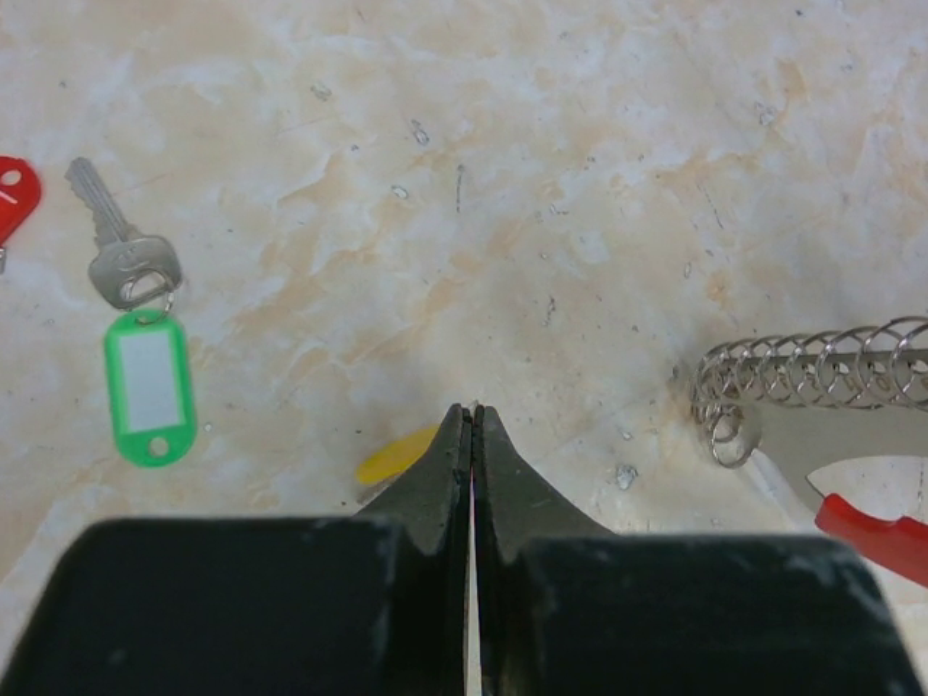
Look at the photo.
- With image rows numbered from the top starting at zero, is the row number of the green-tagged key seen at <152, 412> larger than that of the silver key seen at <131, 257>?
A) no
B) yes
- B
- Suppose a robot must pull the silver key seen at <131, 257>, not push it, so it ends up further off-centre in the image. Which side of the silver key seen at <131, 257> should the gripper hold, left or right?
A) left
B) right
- A
